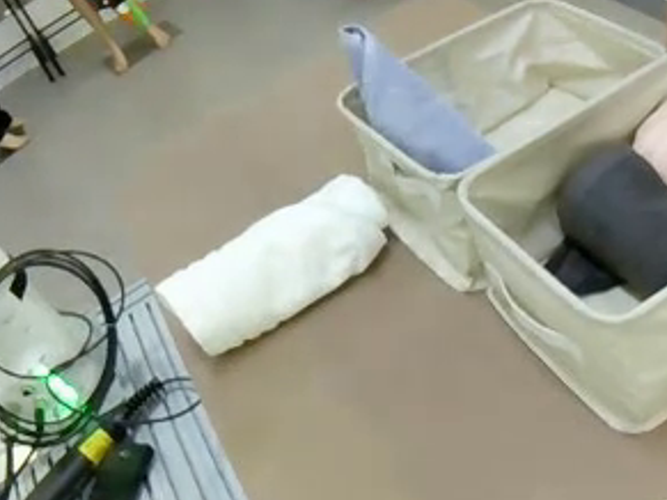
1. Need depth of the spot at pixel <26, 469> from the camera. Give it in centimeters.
103.7 cm
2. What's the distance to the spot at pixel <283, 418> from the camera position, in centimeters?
75.6 cm
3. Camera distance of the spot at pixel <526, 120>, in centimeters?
92.8 cm
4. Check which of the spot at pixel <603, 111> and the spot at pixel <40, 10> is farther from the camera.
the spot at pixel <40, 10>
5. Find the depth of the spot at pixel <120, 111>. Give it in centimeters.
348.6 cm
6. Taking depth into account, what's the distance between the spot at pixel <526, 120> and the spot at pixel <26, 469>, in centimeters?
77.7 cm
